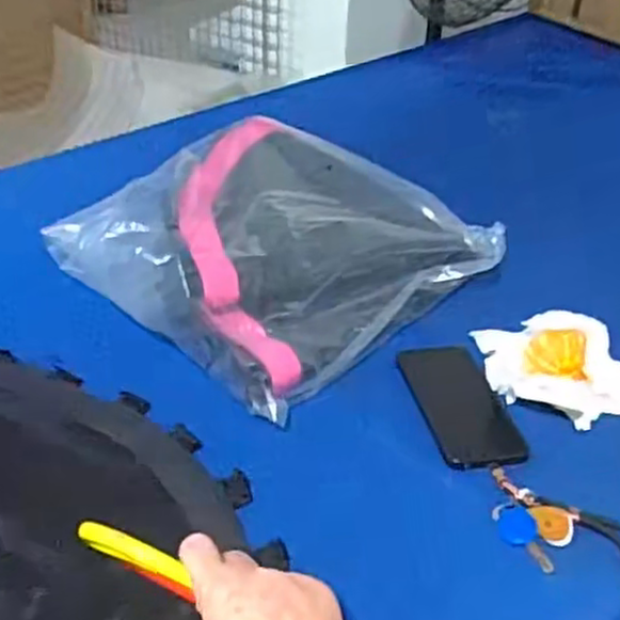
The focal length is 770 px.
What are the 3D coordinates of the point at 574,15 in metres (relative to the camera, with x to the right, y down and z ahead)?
(0.657, -0.732, 1.958)

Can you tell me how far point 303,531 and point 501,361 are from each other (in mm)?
287

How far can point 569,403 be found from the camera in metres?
0.719

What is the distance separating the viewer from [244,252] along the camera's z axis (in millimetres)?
802

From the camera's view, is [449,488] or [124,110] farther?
[124,110]

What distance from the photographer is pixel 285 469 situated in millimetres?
670

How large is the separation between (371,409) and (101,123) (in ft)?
5.640

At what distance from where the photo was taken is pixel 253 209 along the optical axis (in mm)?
874

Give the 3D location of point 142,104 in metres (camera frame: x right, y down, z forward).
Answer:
(-0.478, -0.587, 2.202)

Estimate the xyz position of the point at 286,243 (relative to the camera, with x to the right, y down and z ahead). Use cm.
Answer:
(-2.5, -7.1, 82.7)

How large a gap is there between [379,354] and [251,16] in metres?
1.710

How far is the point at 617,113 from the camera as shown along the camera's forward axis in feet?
5.382

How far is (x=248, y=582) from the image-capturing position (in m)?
0.458

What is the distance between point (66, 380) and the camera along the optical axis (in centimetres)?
74.9

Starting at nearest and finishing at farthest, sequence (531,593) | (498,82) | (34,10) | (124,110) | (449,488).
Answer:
1. (531,593)
2. (449,488)
3. (498,82)
4. (124,110)
5. (34,10)

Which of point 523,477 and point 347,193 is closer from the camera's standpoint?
point 523,477

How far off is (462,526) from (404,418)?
0.424ft

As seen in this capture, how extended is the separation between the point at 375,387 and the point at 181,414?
187 millimetres

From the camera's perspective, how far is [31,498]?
2.044 feet

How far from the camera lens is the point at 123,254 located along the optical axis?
34.24 inches

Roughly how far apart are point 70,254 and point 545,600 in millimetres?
621

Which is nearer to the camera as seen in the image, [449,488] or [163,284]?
[449,488]

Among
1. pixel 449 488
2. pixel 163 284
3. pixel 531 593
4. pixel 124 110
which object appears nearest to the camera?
pixel 531 593
